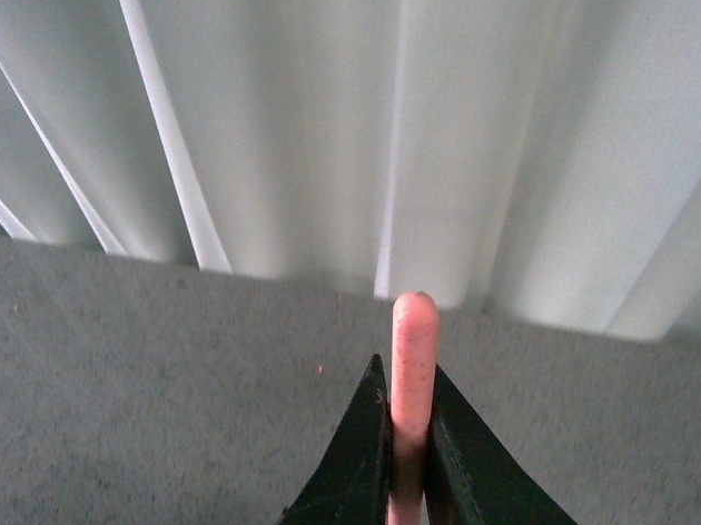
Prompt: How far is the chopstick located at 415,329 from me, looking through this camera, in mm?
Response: Approximately 75 millimetres.

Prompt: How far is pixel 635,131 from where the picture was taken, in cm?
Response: Approximately 28.5 centimetres.

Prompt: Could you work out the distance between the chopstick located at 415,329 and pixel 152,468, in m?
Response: Approximately 0.338 metres.

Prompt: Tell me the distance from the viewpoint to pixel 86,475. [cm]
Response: Approximately 33.1 centimetres.

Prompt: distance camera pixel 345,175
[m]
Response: Approximately 0.410 metres.

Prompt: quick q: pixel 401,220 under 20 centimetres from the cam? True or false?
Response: False.

